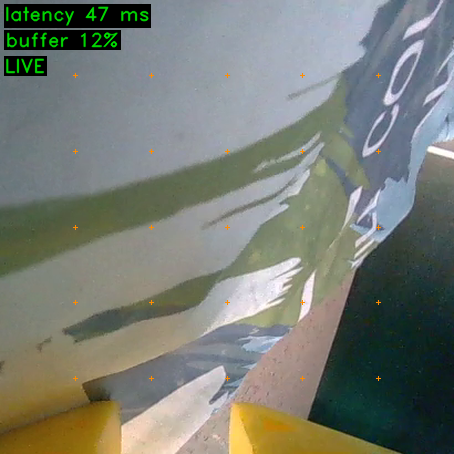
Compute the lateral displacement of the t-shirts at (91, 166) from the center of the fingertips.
Left 12 millimetres
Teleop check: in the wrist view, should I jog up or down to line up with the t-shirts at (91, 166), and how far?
Up 57 millimetres
